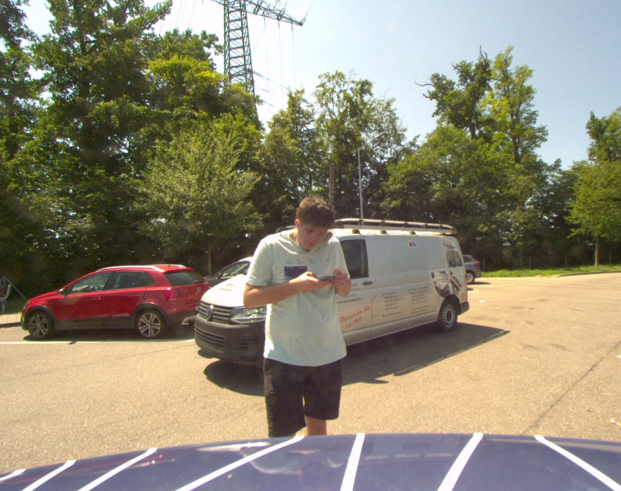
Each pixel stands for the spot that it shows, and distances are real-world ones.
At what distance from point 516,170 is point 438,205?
921 centimetres

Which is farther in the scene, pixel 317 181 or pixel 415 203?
pixel 317 181

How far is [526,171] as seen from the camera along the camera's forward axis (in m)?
31.0

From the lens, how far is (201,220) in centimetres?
1686

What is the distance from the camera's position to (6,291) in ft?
39.6

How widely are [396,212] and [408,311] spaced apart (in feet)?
69.3

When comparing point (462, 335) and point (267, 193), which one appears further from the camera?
point (267, 193)

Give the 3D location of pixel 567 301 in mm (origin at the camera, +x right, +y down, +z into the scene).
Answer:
(8446, 1809, 10120)

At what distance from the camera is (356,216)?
33.8m

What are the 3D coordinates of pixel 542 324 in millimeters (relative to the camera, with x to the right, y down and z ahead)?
(5306, 1772, 7071)

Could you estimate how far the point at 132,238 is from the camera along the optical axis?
22.0 meters

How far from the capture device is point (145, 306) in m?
7.35

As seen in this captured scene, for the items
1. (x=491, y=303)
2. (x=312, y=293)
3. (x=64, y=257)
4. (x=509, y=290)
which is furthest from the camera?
(x=64, y=257)

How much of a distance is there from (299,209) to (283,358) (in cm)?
2292

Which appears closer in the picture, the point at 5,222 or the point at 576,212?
the point at 5,222

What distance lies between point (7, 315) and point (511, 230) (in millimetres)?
29532

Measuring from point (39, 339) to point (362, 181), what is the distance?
25.5m

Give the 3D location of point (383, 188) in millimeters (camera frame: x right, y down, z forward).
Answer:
(5962, -4473, 26821)

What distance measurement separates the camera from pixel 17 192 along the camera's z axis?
14.3 m

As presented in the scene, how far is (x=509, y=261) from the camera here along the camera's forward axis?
30.6 m

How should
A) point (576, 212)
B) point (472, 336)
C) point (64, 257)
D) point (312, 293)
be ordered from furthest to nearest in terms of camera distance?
point (576, 212), point (64, 257), point (472, 336), point (312, 293)

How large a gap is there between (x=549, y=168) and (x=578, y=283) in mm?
27124

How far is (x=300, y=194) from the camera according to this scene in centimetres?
2543
